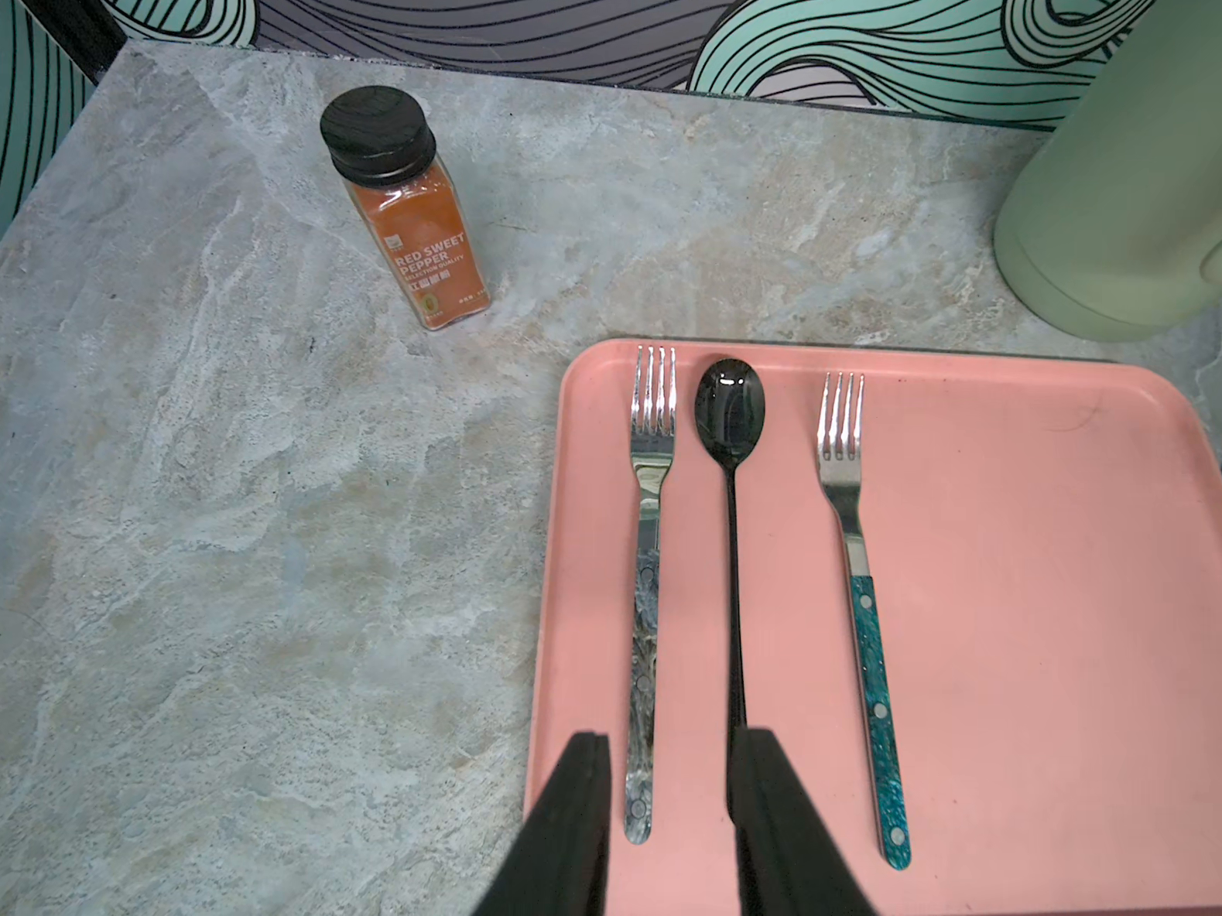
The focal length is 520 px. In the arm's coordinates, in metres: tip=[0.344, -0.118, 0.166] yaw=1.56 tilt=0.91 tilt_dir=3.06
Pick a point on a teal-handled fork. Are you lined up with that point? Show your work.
Teal-handled fork: pixel (844, 438)
Where the gripper would land, going straight down: (645, 728)
Offset right in the image ≈ 0.110 m
Offset up in the image ≈ 0.137 m
Image right, in the arm's axes = (cos(yaw), sin(yaw)) = (cos(1.56), sin(1.56)) = (0.011, 1.000)
Image up, in the arm's axes = (-sin(yaw), cos(yaw)) = (-1.000, 0.011)
Move = offset right × image right + offset up × image up = 0.110 × (0.011, 1.000) + 0.137 × (-1.000, 0.011) = (-0.136, 0.112) m
Goal = tip + move = (0.344, -0.118) + (-0.136, 0.112) = (0.208, -0.006) m
Distance to move = √((-0.136)² + 0.112²) = 0.176 m
Lined up (within 0.02 m)? 0.176 ≥ 0.02, so no
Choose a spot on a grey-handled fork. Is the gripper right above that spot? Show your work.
Grey-handled fork: pixel (653, 438)
Where the gripper would land, going straight down: (645, 728)
Offset right in the image ≈ 0.002 m
Offset up in the image ≈ 0.133 m
Image right, in the arm's axes = (cos(yaw), sin(yaw)) = (cos(1.56), sin(1.56)) = (0.011, 1.000)
Image up, in the arm's axes = (-sin(yaw), cos(yaw)) = (-1.000, 0.011)
Move = offset right × image right + offset up × image up = 0.002 × (0.011, 1.000) + 0.133 × (-1.000, 0.011) = (-0.133, 0.003) m
Goal = tip + move = (0.344, -0.118) + (-0.133, 0.003) = (0.211, -0.115) m
Distance to move = √((-0.133)² + 0.003²) = 0.133 m
Lined up (within 0.02 m)? 0.133 ≥ 0.02, so no
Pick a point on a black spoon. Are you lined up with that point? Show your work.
Black spoon: pixel (729, 406)
Where the gripper would land, going straight down: (645, 728)
Offset right in the image ≈ 0.041 m
Offset up in the image ≈ 0.145 m
Image right, in the arm's axes = (cos(yaw), sin(yaw)) = (cos(1.56), sin(1.56)) = (0.011, 1.000)
Image up, in the arm's axes = (-sin(yaw), cos(yaw)) = (-1.000, 0.011)
Move = offset right × image right + offset up × image up = 0.041 × (0.011, 1.000) + 0.145 × (-1.000, 0.011) = (-0.145, 0.043) m
Goal = tip + move = (0.344, -0.118) + (-0.145, 0.043) = (0.199, -0.075) m
Distance to move = √((-0.145)² + 0.043²) = 0.151 m
Lined up (within 0.02 m)? 0.151 ≥ 0.02, so no
